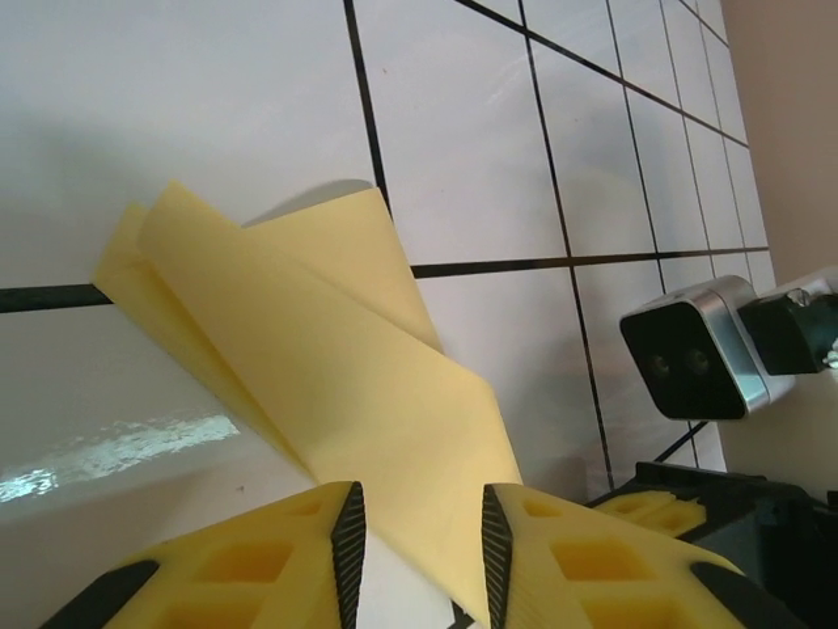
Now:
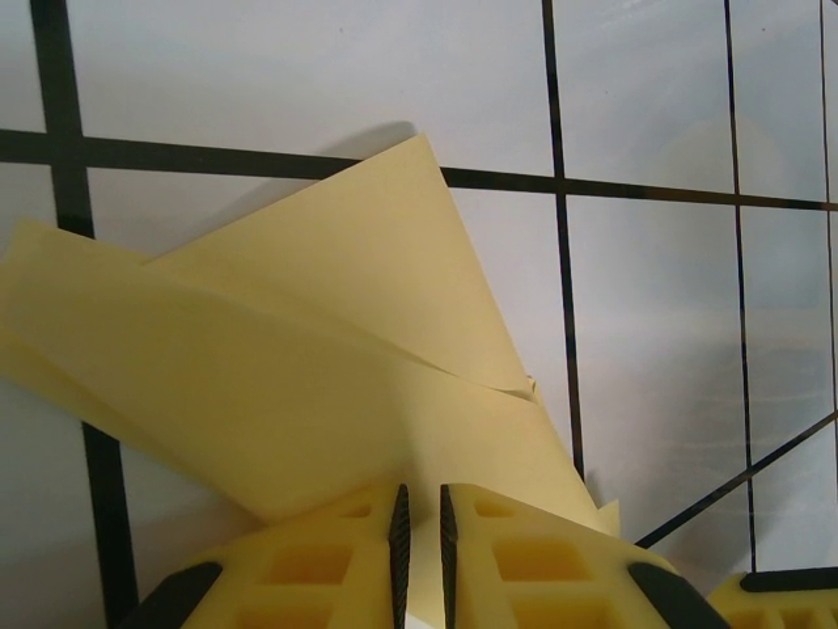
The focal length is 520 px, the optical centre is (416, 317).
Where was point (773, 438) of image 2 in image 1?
[630, 461]
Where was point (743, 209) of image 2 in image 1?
[576, 268]
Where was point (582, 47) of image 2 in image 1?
[406, 148]
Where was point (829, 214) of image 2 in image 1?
[659, 262]
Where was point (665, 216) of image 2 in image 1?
[501, 280]
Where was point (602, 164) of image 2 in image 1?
[435, 242]
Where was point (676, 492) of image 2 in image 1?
hidden
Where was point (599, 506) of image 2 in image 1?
hidden
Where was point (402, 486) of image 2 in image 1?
on the gripper
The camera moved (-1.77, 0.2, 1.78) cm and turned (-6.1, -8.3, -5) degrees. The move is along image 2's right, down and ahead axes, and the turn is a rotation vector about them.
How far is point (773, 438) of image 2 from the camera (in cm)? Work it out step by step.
In image 1: (630, 461)
Lens distortion: small
Corrected for the turn = (630, 461) rotated by (6.1, 8.3, 5) degrees = (705, 433)
Disparity in x = 705 − 773 = -68 px
Pixels from centre = 705 − 416 = 289 px
Depth = (focal length × move right − pixels from centre × move ahead) / disparity = (520 × (-1.77) − 289 × 1.78) / (-68) = (-920.4 − 514.42) / (-68) = -1434.82 / (-68) = 21.1 cm
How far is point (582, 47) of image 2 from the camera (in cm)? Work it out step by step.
In image 1: (406, 148)
Lens distortion: small
Corrected for the turn = (406, 148) rotated by (6.1, 8.3, 5) degrees = (501, 85)
Disparity in x = 501 − 582 = -81 px
Pixels from centre = 501 − 416 = 85 px
Depth = (focal length × move right − pixels from centre × move ahead) / disparity = (520 × (-1.77) − 85 × 1.78) / (-81) = (-920.4 − 151.3) / (-81) = -1071.7 / (-81) = 13.2 cm
